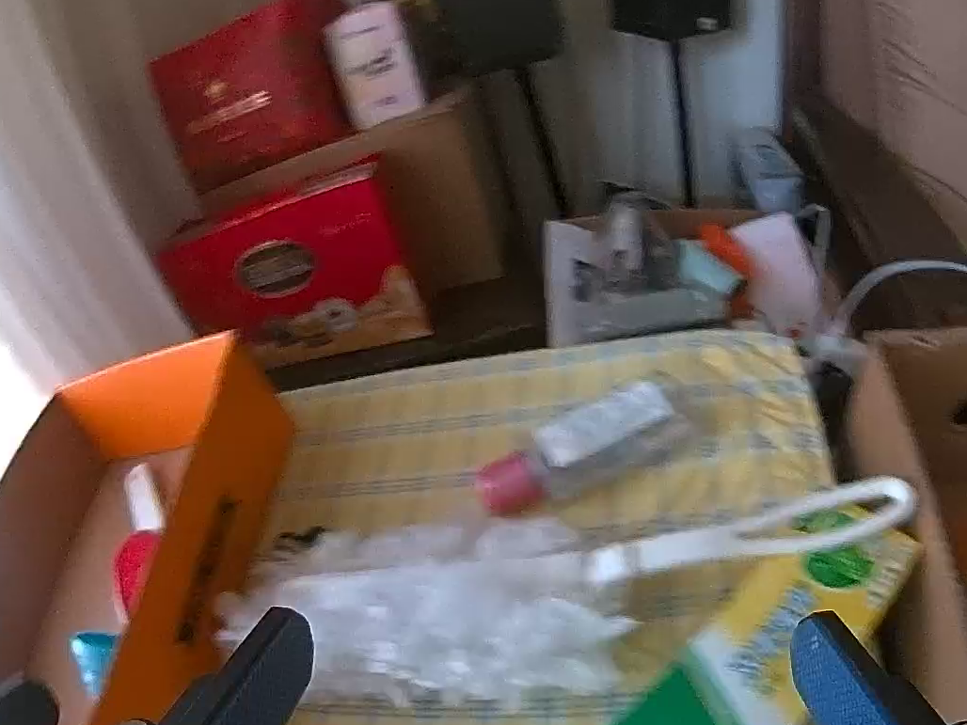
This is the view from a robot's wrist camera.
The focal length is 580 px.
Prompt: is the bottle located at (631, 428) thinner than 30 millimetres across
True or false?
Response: false

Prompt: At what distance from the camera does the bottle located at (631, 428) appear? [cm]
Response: 30.8 centimetres

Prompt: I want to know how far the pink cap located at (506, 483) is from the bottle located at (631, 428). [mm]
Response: 73 millimetres

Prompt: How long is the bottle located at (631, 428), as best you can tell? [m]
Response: 0.121 metres

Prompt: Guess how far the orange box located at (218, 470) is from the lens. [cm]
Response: 29.6 centimetres

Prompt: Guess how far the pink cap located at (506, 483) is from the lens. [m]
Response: 0.307 metres

